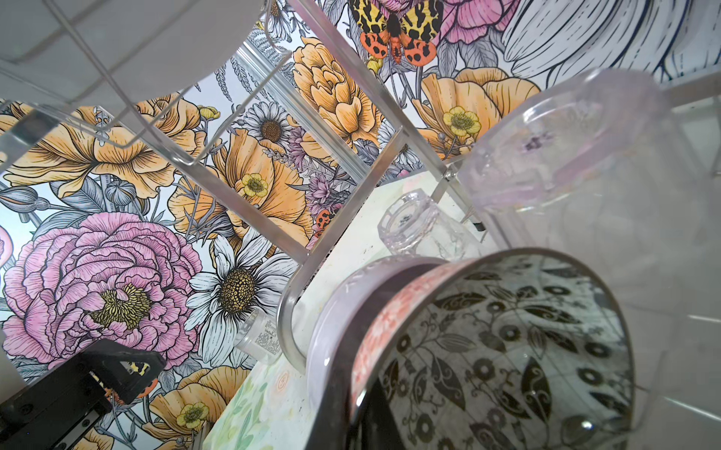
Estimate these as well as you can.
How far is the surface at x=57, y=326 from where the picture was taken (centimeters)?
=> 50.7
Need to know the nearer one: the surface at x=293, y=124 or the surface at x=495, y=140.
=> surface at x=495, y=140
Camera distance of the surface at x=290, y=252 (centimeters)?
=> 20.7
Depth of the surface at x=484, y=372 from the viewer (centimeters)?
=> 13.1
